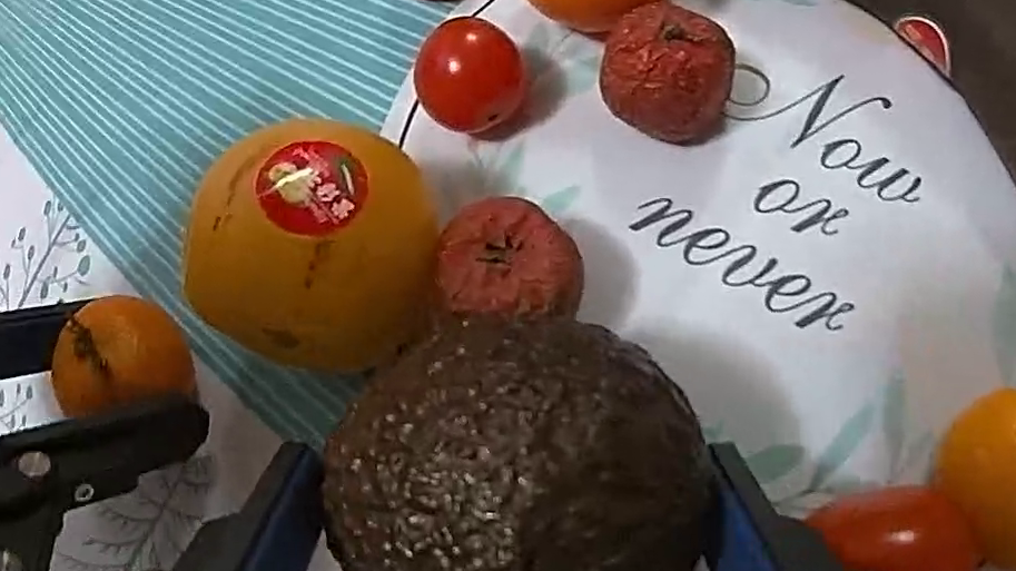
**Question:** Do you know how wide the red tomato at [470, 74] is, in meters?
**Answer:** 0.026

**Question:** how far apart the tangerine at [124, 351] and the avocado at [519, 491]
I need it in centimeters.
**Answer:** 10.9

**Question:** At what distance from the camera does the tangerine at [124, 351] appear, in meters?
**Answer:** 0.141

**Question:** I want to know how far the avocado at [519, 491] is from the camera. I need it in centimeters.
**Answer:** 8.3

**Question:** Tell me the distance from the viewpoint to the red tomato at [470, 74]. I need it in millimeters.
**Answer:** 151

